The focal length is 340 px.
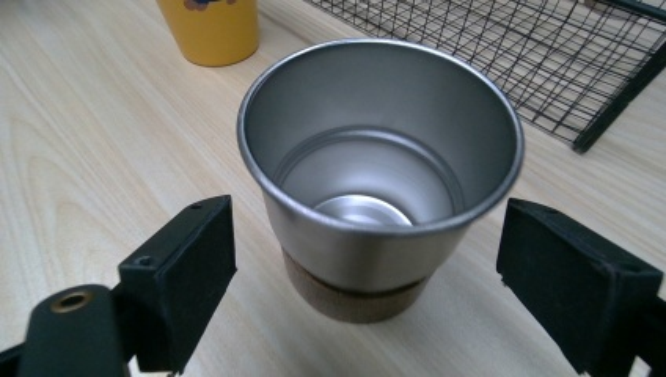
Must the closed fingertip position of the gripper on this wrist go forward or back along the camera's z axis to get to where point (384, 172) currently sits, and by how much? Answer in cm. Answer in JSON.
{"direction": "forward", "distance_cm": 3.9}

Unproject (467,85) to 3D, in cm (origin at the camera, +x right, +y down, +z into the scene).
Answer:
(4.4, -3.4, 11.2)

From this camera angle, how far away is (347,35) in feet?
0.905

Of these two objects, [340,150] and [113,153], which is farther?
[113,153]

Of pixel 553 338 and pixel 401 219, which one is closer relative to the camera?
pixel 553 338

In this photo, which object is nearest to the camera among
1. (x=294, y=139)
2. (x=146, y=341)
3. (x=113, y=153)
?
(x=146, y=341)

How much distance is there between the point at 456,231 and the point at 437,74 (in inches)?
2.51

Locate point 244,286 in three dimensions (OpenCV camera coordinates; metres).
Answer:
(-0.039, 0.043, 0.150)

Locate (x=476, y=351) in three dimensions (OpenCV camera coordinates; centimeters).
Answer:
(5.8, 6.5, 13.6)

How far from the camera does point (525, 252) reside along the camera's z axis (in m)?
0.084

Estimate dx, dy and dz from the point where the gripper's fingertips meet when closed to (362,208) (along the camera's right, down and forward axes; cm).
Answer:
(0.5, 0.3, 4.8)

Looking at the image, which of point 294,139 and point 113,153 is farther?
point 113,153

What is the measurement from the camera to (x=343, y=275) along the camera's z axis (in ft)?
0.326

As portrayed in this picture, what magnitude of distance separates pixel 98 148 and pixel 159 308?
0.176 m

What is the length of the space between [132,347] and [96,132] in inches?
7.33

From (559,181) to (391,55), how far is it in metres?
0.133

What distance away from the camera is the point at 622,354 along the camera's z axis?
0.064 meters

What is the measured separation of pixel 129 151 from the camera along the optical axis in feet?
0.643

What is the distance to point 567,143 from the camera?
20.8 cm

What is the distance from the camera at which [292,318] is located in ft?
0.468

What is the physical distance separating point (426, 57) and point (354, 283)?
0.079 meters

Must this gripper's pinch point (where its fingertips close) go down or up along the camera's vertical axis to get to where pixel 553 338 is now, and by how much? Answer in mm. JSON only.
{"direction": "down", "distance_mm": 27}

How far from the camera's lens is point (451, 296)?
0.149 metres

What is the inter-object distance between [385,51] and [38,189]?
19.1cm

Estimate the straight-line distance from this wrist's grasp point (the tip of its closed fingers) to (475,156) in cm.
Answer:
4.3

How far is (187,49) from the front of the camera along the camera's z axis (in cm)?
23.8

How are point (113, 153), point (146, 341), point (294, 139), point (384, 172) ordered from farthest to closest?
point (113, 153), point (384, 172), point (294, 139), point (146, 341)
